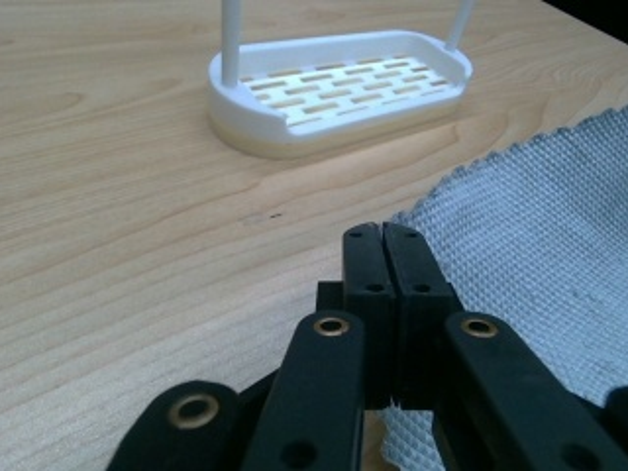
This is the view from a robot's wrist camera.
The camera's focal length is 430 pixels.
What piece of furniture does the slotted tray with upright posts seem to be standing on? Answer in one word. Table
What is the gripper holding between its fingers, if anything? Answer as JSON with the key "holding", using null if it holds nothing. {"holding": null}
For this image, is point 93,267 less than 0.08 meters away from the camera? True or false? False
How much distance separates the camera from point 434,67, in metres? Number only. 0.277
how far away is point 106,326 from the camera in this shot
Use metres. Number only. 0.140
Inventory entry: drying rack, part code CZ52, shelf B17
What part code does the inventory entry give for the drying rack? CZ52
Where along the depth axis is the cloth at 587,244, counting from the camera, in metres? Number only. 0.187
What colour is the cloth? Light greyish blue
